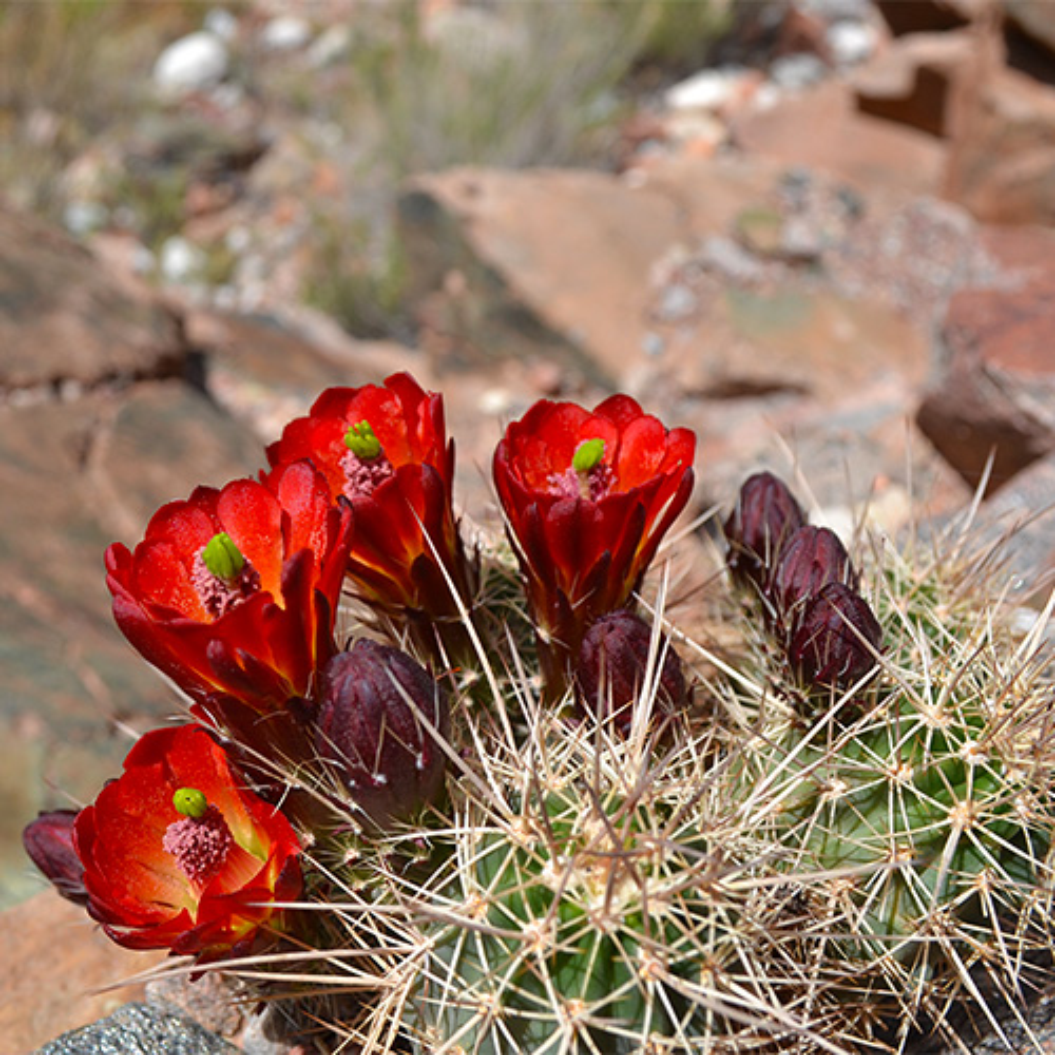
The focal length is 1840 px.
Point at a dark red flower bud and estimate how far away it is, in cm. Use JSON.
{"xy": [382, 729], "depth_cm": 31.3}
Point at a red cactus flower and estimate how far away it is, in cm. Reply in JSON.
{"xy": [587, 511], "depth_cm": 32.5}
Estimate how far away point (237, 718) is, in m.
0.321
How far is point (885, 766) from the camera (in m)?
0.331
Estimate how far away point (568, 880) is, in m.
0.307
